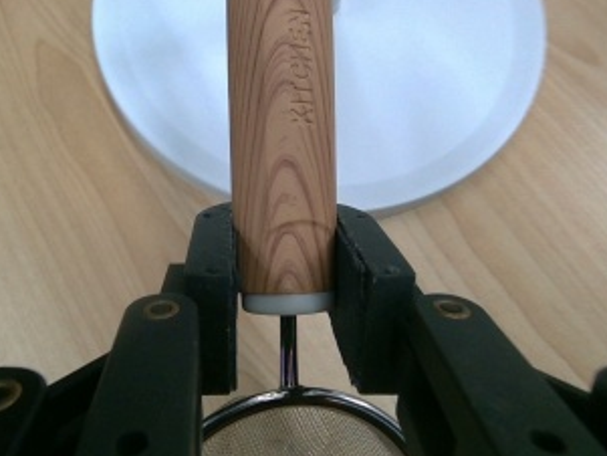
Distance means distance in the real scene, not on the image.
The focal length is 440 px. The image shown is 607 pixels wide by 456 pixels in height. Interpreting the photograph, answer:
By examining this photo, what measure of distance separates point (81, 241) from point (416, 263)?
0.137 meters

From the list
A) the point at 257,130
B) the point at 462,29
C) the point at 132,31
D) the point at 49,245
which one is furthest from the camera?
the point at 462,29

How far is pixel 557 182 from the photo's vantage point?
8.02 inches

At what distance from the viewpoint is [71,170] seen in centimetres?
17.7

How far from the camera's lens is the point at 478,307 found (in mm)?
76

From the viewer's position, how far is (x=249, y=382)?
0.163m

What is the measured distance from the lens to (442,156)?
0.189m

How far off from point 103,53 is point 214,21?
5.2cm

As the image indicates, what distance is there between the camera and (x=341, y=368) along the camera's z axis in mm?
169

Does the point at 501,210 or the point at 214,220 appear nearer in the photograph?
the point at 214,220

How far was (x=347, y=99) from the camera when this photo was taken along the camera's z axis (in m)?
0.192

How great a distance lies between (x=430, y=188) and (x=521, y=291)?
0.182 feet

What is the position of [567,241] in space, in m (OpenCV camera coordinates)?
(0.110, 0.006, 0.196)

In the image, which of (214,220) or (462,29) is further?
(462,29)

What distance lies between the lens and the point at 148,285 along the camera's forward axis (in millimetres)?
168

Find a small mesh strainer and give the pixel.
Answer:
(297, 434)

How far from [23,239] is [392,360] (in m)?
0.156

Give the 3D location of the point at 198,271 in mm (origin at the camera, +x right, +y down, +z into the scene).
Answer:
(-19, 8, 76)
